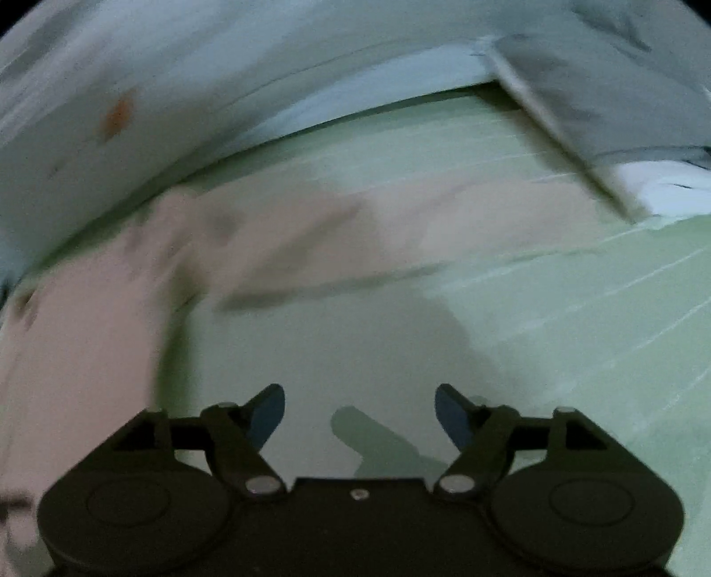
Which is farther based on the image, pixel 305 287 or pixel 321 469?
pixel 305 287

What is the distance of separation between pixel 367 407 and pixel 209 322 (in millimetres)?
142

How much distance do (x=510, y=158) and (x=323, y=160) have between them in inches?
8.05

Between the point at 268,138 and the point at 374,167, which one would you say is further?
the point at 268,138

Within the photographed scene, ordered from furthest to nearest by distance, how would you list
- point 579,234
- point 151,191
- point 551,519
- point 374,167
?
1. point 151,191
2. point 374,167
3. point 579,234
4. point 551,519

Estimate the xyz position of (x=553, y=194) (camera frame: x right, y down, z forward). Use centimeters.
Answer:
(17.8, -10.5, 25.4)

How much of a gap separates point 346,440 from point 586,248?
0.742 feet

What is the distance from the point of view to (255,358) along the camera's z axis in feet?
0.69

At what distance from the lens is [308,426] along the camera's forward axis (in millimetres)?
179

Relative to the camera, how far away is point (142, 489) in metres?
0.04

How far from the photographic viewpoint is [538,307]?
19.5 centimetres

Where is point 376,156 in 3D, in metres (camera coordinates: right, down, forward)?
(0.016, -0.163, 0.329)

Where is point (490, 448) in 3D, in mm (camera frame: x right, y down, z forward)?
(30, 33, 67)

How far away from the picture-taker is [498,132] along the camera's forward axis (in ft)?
1.08

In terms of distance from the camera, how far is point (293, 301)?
0.23 metres

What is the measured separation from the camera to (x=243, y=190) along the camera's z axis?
33.9 cm

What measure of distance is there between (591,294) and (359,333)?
0.17m

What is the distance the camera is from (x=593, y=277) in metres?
0.20

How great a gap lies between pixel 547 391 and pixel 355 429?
112 mm

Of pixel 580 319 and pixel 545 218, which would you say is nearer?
pixel 580 319

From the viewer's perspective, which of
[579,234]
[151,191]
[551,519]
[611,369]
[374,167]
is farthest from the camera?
[151,191]

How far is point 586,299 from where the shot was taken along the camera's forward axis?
190 millimetres

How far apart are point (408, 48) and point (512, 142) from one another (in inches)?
6.69
